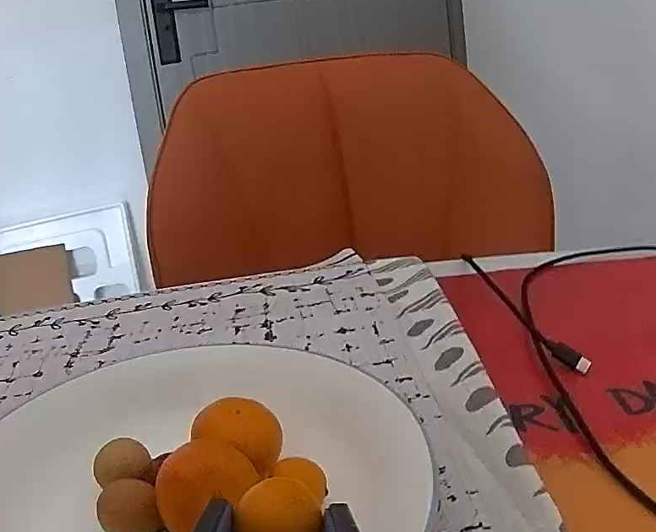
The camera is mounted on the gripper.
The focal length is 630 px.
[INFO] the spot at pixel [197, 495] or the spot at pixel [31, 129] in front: spot at pixel [197, 495]
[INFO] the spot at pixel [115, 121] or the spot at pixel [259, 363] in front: spot at pixel [259, 363]
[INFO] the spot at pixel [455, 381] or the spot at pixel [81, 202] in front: spot at pixel [455, 381]
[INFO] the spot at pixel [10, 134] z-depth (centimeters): 154
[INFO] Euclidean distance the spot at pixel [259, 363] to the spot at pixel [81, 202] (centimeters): 150
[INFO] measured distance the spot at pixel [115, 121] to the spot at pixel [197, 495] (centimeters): 154
